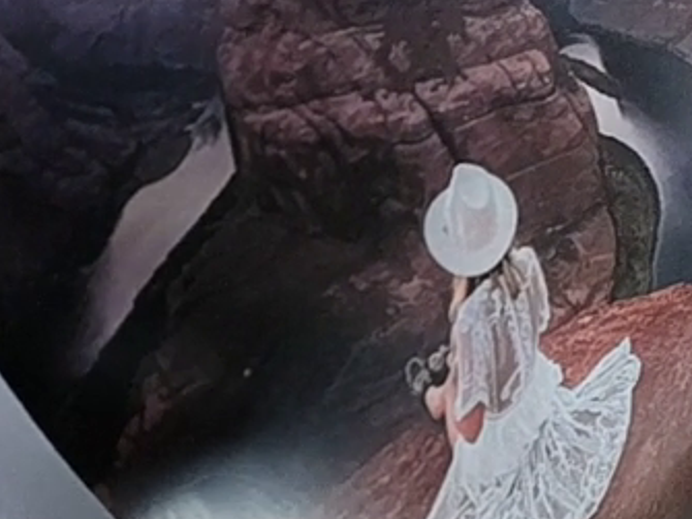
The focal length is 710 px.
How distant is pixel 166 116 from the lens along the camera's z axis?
96mm

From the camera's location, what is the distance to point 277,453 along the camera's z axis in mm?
116

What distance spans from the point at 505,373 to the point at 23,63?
0.112m

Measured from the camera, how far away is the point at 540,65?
5.58 inches

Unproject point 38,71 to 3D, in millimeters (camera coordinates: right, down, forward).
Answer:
(-40, -25, 84)

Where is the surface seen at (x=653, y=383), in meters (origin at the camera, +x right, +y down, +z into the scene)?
(0.089, 0.036, 0.191)

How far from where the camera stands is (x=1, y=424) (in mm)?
87

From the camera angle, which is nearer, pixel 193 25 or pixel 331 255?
pixel 193 25

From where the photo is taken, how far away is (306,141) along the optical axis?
0.362 feet

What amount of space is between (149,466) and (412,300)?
5.5cm

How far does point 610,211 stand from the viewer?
163mm

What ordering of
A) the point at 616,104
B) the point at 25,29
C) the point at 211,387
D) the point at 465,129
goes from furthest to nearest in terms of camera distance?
the point at 616,104, the point at 465,129, the point at 211,387, the point at 25,29

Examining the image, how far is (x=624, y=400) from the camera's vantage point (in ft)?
0.597

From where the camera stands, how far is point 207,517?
0.360 feet

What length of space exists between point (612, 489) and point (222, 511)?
0.125 meters

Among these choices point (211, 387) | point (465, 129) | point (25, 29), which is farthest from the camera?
point (465, 129)

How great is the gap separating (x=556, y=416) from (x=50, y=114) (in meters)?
0.131

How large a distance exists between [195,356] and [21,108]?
44 mm

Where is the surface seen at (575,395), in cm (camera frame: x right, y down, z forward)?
(5.7, 3.3, 16.6)

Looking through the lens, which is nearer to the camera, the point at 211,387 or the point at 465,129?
the point at 211,387

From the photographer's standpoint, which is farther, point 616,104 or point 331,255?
point 616,104

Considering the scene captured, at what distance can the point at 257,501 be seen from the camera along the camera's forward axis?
11.5 centimetres

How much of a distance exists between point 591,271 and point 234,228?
0.094 m
